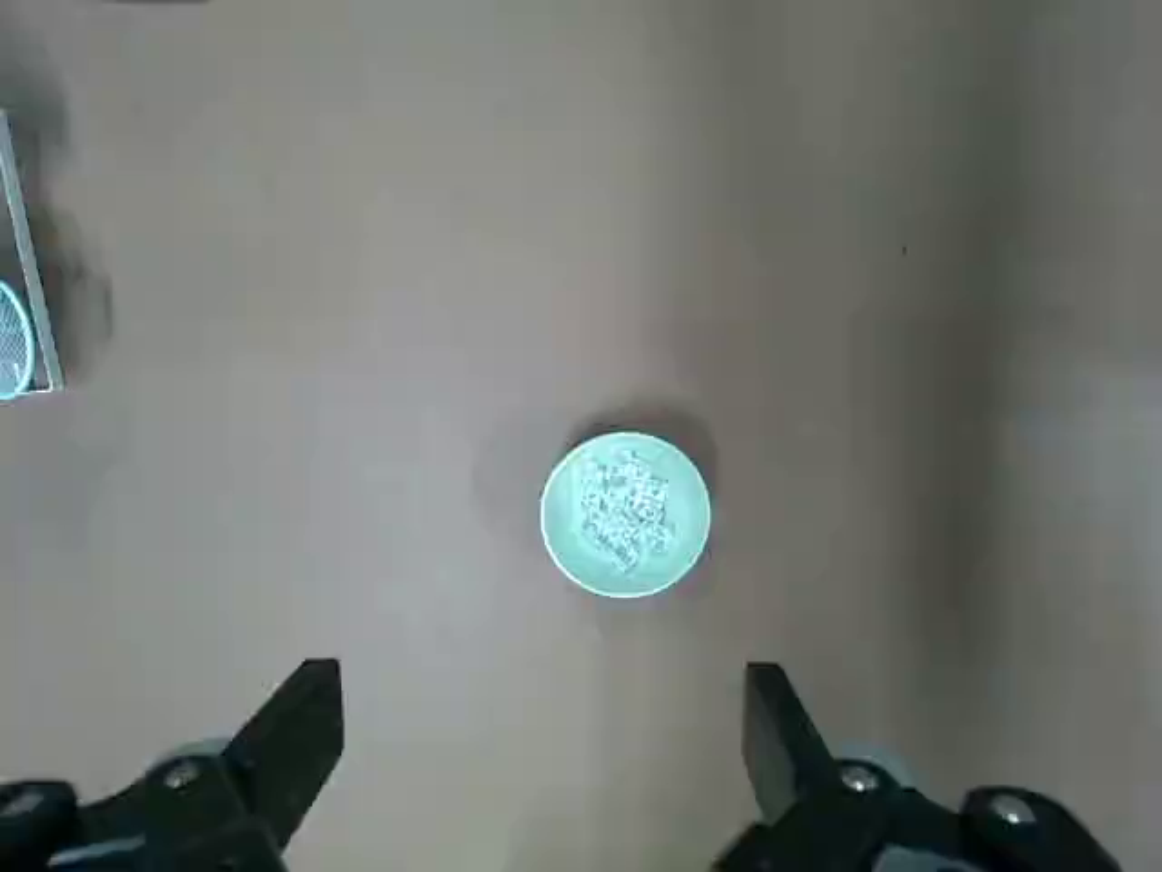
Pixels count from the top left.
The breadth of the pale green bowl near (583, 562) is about 13.6 cm.
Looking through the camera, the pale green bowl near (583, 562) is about 58.7 cm away.
